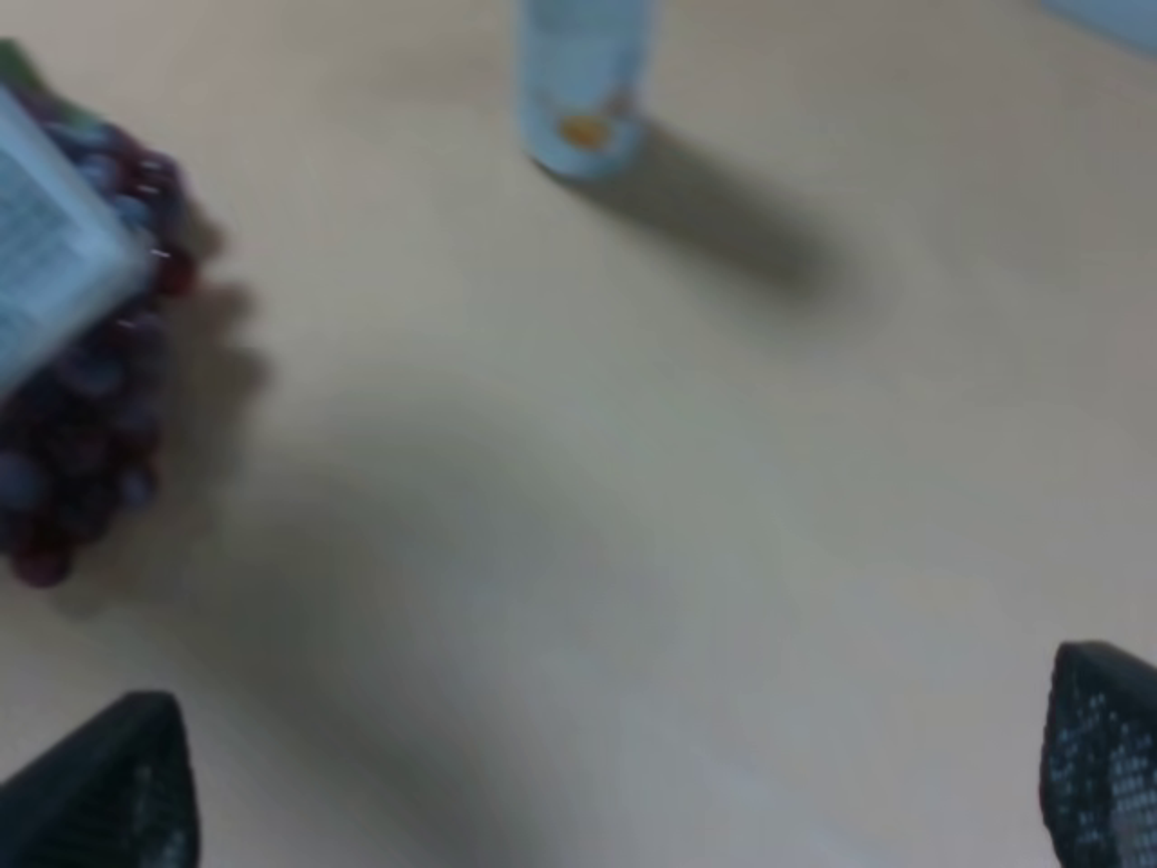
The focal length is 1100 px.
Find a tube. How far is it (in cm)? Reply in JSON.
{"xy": [584, 84], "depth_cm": 40.0}
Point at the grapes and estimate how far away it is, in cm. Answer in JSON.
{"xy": [84, 436], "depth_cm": 34.2}
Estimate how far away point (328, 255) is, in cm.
42.2
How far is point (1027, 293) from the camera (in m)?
0.444
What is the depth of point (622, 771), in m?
0.358
